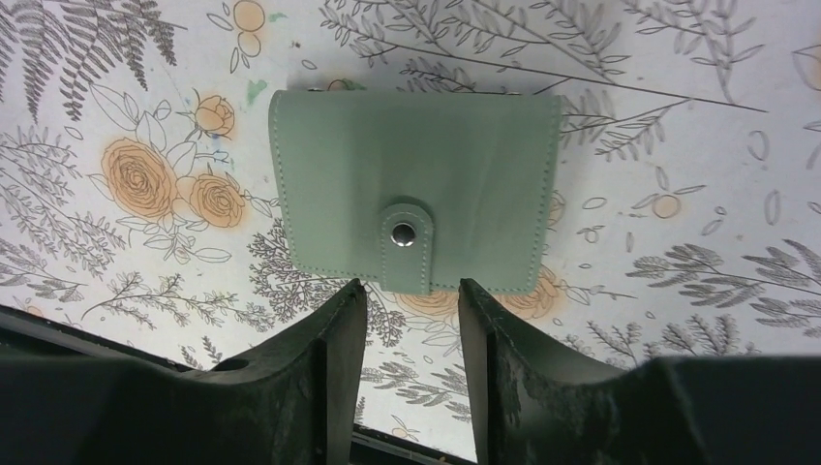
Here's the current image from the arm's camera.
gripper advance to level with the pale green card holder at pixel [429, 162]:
3.5 cm.
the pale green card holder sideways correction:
0.6 cm right.
